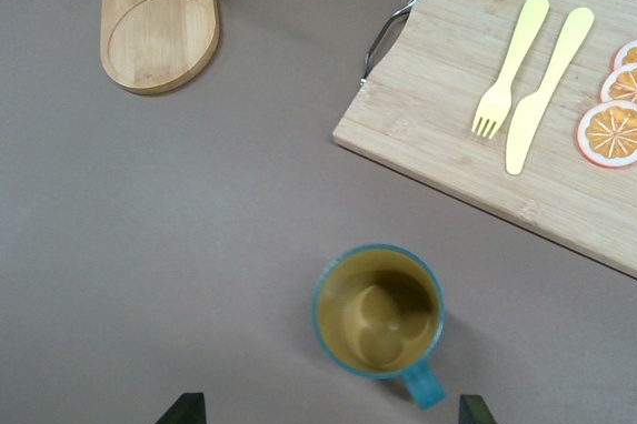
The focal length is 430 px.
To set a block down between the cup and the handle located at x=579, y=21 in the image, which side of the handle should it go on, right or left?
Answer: left
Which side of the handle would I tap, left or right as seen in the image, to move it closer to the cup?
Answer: right
